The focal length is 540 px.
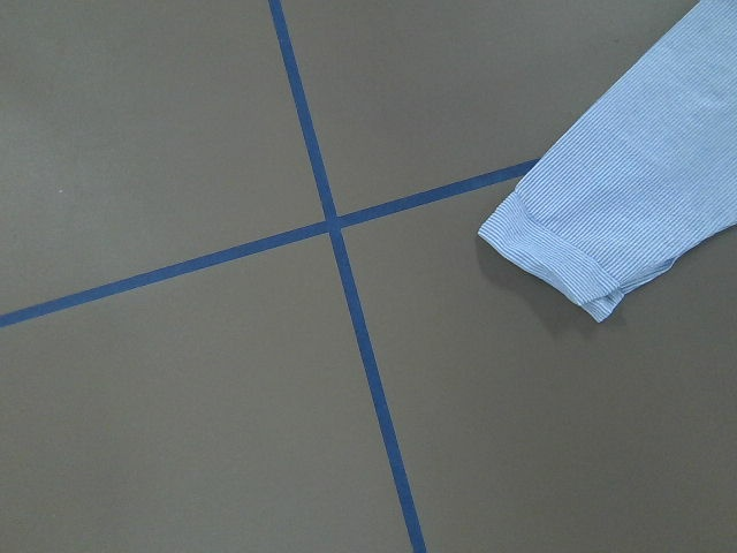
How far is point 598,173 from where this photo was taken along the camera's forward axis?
1.355ft

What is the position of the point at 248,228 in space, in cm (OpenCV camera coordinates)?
(-9.9, -4.2, 44.0)

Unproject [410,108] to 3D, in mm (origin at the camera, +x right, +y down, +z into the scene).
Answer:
(34, -140, 439)

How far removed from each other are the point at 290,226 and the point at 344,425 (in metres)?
0.16

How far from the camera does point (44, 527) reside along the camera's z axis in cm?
42.8

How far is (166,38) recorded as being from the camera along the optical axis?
466mm

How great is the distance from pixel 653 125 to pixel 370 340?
0.909 ft

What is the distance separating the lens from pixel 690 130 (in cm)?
41.3

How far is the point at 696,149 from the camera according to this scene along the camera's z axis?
0.41 meters

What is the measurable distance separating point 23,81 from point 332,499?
1.474 feet

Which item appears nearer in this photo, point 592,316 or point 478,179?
point 592,316

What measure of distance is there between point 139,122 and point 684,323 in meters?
0.47

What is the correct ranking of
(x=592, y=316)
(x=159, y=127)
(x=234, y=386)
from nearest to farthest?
(x=592, y=316)
(x=234, y=386)
(x=159, y=127)

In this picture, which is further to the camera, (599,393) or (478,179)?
(478,179)

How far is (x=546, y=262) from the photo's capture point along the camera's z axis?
1.294 ft

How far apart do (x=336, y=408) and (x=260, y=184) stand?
19.2cm

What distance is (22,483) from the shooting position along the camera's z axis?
1.422 feet

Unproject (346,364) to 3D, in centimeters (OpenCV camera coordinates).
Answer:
(-1.8, 6.7, 42.0)

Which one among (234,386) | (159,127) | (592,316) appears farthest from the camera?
(159,127)

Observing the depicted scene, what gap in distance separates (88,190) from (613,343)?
0.45 metres

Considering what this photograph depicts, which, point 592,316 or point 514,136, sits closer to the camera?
point 592,316

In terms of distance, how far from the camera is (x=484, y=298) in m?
0.42

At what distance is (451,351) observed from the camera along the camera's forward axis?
1.358 ft
